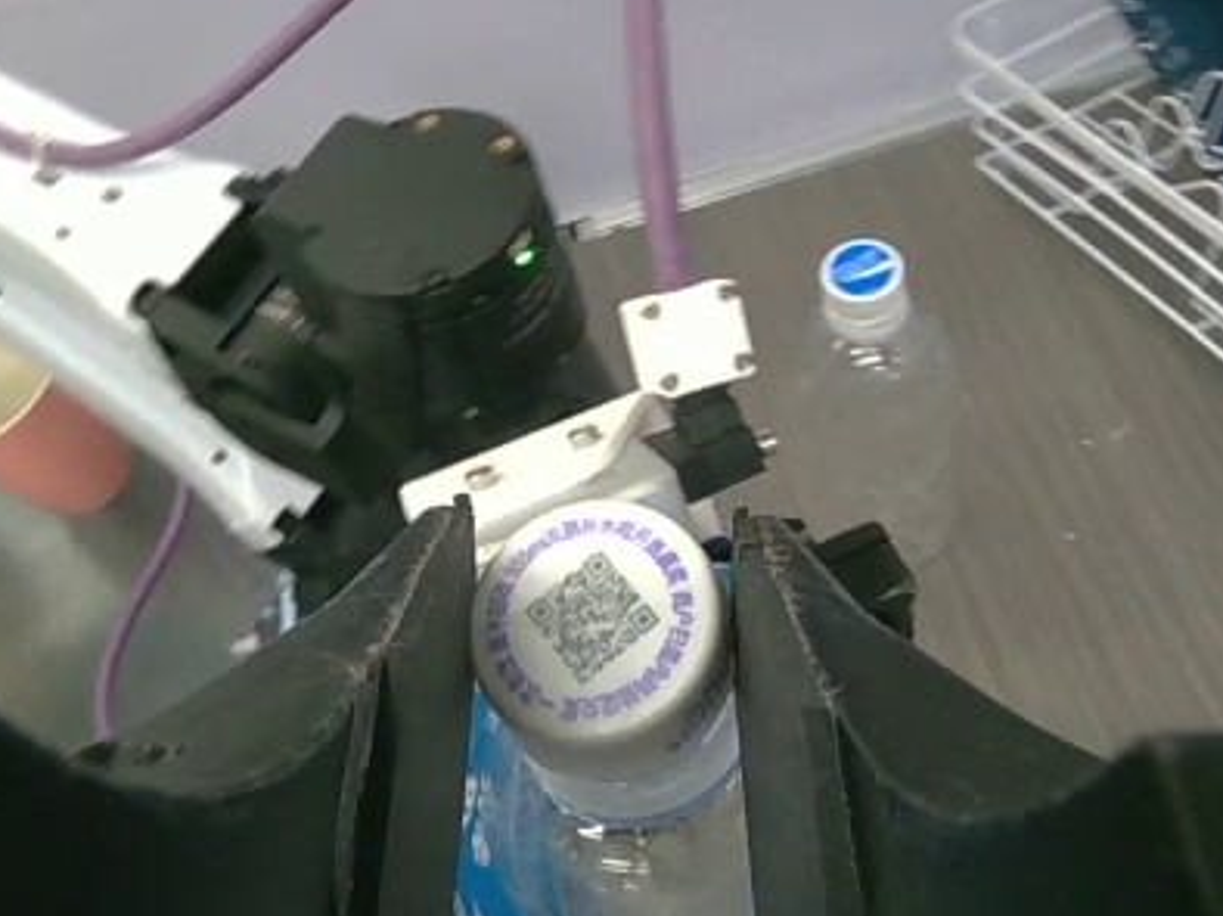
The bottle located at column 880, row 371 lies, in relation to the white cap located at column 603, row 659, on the right side of it in the image.
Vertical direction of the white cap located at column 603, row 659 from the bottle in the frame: down
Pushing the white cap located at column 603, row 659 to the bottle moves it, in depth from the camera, farther
